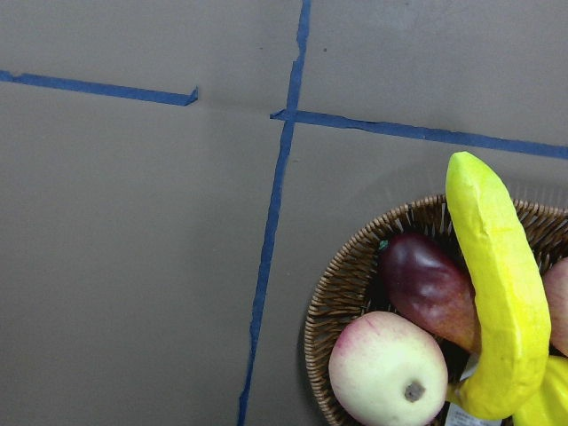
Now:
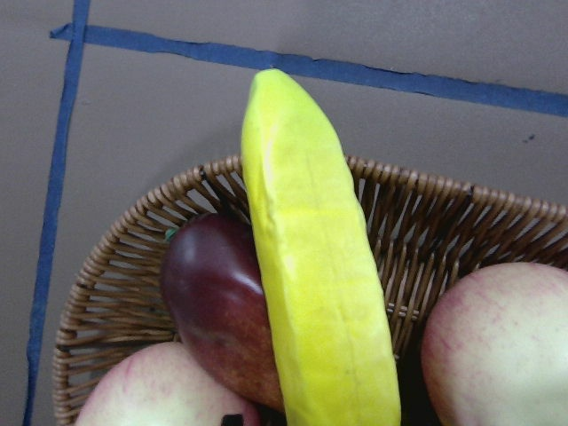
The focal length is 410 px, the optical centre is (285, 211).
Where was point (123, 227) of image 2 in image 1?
[357, 240]
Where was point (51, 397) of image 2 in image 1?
[267, 358]
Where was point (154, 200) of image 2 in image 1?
[379, 224]
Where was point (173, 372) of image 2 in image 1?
[400, 323]
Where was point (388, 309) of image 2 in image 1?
hidden
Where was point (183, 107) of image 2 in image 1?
[364, 163]
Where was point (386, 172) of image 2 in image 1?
[521, 204]
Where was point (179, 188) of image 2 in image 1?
[395, 216]
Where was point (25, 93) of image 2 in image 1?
[251, 155]
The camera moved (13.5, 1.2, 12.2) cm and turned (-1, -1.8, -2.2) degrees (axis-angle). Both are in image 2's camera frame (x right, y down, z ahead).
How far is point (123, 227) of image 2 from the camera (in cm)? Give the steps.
Same point in image 1: (357, 240)
Lens distortion: small
Corrected for the turn = (357, 240) rotated by (1, 1.8, 2.2) degrees = (369, 236)
Parallax in x = 369 − 123 = 246 px
Pixels from centre = 369 − 285 = 84 px
Depth = (focal length × move right − pixels from centre × move ahead) ÷ parallax = (410 × 13.5 − 84 × 12.2) ÷ 246 = (5535 − 1024.8) ÷ 246 = 4510.2 ÷ 246 = 18.3 cm
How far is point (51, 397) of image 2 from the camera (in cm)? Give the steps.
Same point in image 1: (267, 358)
Lens distortion: small
Corrected for the turn = (267, 358) rotated by (1, 1.8, 2.2) degrees = (275, 349)
Parallax in x = 275 − 51 = 224 px
Pixels from centre = 275 − 285 = -10 px
Depth = (focal length × move right − pixels from centre × move ahead) ÷ parallax = (410 × 13.5 − (-10) × 12.2) ÷ 224 = (5535 − (-122)) ÷ 224 = 5657 ÷ 224 = 25.3 cm
